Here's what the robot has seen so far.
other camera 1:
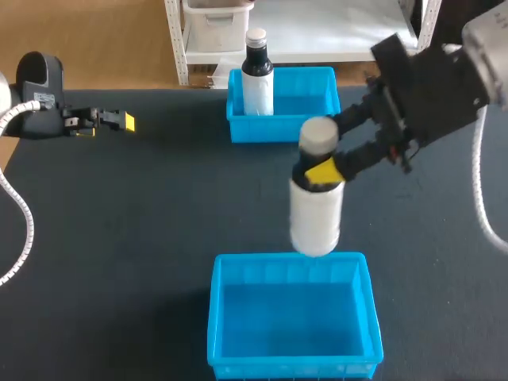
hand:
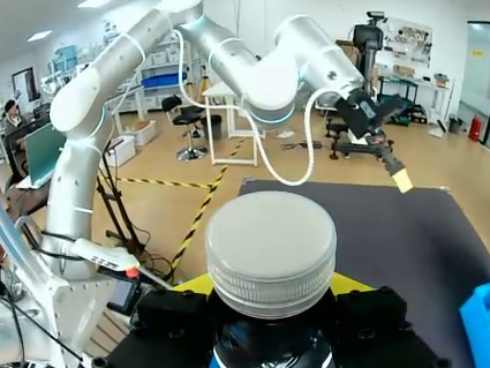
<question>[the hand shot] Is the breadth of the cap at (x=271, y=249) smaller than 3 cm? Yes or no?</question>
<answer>no</answer>
